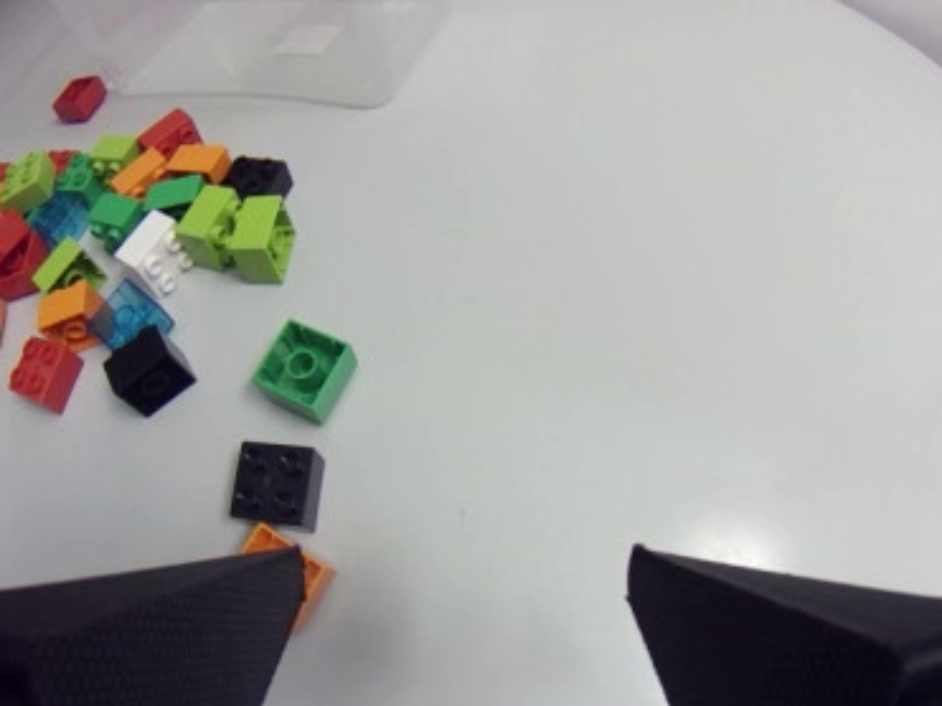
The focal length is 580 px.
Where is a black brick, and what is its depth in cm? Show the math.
Location: (275, 483)
Edges: (271, 523), (282, 445)
Size in pixels = sqrt((282 - 271)**2 + (523 - 445)**2) = 79 px
Real size ~ 3.1 cm
Distance = focal length * real size / size in pixels = 580 * 3.1 / 79 = 22.8 cm
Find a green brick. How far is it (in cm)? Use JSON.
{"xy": [305, 369], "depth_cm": 24.0}
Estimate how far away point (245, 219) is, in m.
0.243
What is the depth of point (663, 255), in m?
0.274
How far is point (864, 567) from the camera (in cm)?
21.9
